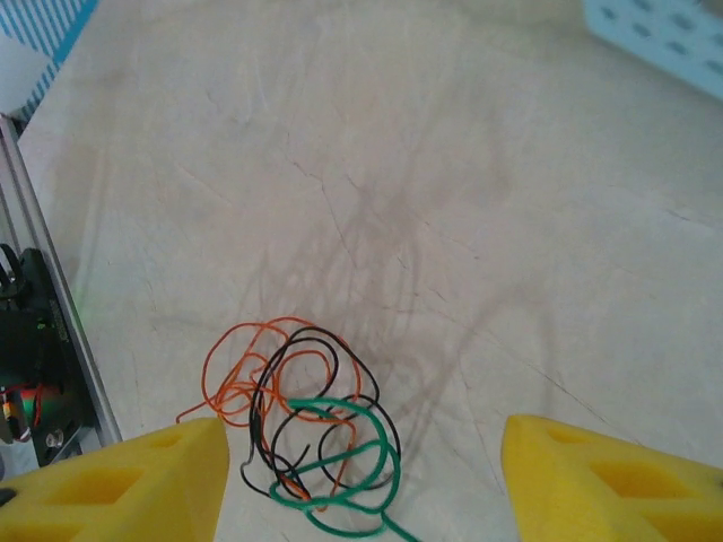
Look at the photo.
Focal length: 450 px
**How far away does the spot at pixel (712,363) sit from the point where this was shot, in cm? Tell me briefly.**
The camera is separated from the spot at pixel (712,363) by 15.6 cm.

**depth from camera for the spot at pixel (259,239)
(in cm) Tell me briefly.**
The spot at pixel (259,239) sits 27.7 cm from the camera.

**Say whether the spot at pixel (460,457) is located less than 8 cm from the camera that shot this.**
nope

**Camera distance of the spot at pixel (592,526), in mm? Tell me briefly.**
The spot at pixel (592,526) appears at a camera distance of 59 mm.

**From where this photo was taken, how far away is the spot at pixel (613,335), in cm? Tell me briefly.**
The distance between the lens and the spot at pixel (613,335) is 17.3 cm.

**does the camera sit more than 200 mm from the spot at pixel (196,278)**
yep

